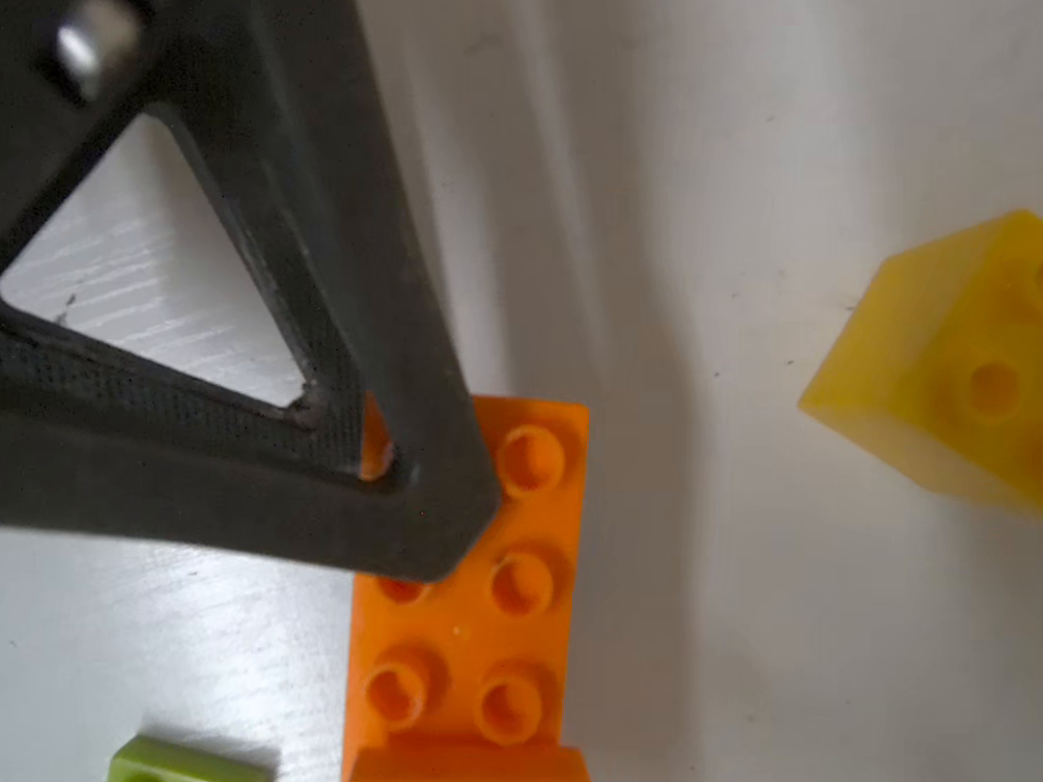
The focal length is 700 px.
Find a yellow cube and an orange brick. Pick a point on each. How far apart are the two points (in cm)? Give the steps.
Yellow cube: pixel (1010, 359), depth ≈ 9.8 cm
Orange brick: pixel (463, 644), depth ≈ 9.6 cm
Offset across the image ≈ 8.5 cm
Depth offset = 9.8 − 9.6 = 0.2 cm
Total distance = √(offset across the image² + depth offset²) = √(8.5² + 0.2²) = 8.5 cm
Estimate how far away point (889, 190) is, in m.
0.14
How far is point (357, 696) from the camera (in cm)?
9.5
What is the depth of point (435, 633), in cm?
9.6
